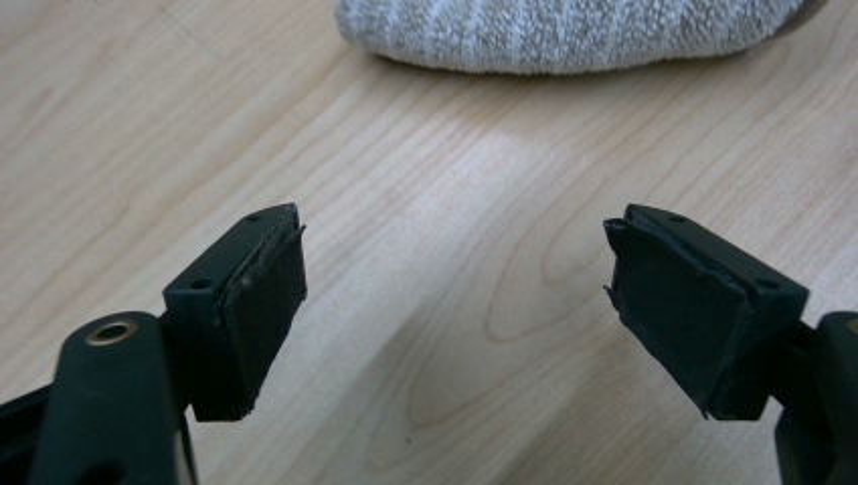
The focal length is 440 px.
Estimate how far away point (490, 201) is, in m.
0.134
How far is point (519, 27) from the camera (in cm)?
12.8
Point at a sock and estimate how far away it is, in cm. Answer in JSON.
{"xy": [565, 31], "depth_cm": 12.5}
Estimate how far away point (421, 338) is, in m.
0.122
